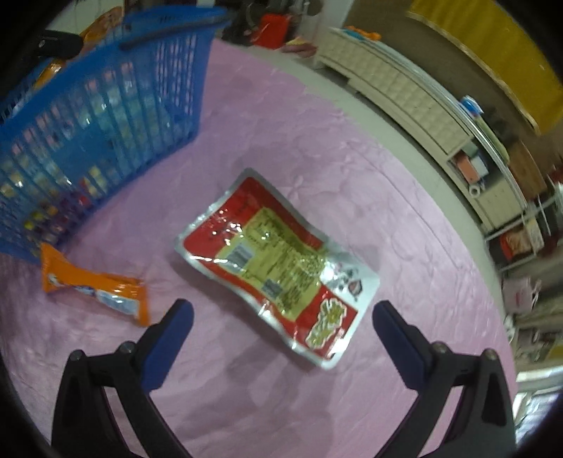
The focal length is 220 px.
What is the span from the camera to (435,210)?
0.694 ft

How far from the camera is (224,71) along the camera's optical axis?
0.781 ft

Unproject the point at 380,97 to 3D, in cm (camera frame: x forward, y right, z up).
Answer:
(99.0, 58.9, 85.6)

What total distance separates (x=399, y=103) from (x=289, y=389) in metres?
1.389

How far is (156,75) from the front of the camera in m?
0.083

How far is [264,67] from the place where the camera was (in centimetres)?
26.0

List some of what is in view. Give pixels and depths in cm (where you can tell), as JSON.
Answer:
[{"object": "pink quilted cover", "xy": [404, 197], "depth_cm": 20.5}, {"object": "red-and-silver snack packet", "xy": [277, 260], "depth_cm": 14.1}, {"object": "orange snack bar wrapper", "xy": [94, 285]}, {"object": "basket", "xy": [105, 116]}]

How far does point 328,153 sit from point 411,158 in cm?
105.6

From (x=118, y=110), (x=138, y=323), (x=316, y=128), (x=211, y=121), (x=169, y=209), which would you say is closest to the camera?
(x=118, y=110)

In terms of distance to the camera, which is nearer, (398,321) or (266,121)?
(398,321)

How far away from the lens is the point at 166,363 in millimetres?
69

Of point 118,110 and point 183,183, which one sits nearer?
point 118,110

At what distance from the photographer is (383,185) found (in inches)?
8.01

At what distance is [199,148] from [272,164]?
70mm

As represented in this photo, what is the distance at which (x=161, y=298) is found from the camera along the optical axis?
0.123m

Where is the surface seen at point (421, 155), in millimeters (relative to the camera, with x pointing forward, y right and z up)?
(996, 805, 487)

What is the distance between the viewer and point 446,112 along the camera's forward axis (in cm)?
75.2

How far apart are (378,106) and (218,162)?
1387 mm
